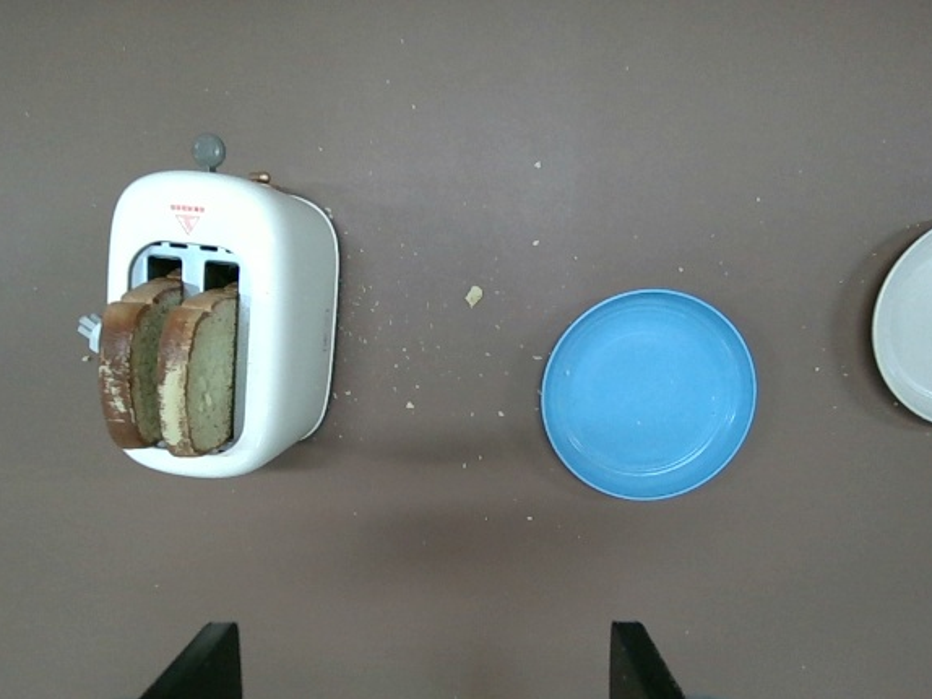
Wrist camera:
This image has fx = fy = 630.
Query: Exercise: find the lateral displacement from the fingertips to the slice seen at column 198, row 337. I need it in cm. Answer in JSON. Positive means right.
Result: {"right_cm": -15.6}
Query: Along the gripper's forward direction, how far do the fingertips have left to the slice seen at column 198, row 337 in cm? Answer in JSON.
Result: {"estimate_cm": 23.3}
